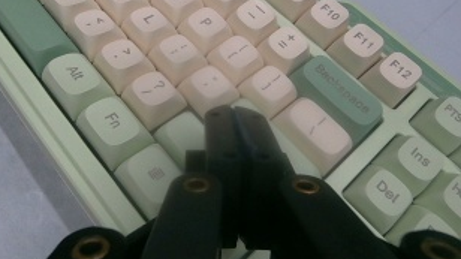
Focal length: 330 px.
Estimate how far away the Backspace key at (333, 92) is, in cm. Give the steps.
Actual size: about 3.5 cm
Edges: (304, 65), (372, 129)
Apparent size = sqrt((372 - 304)^2 + (129 - 65)^2) = 93 px
Depth = focal length * actual size / apparent size = 330 * 3.5 / 93 = 12.4 cm
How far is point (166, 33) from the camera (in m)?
0.130
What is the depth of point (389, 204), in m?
0.108
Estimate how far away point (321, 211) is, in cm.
6.4
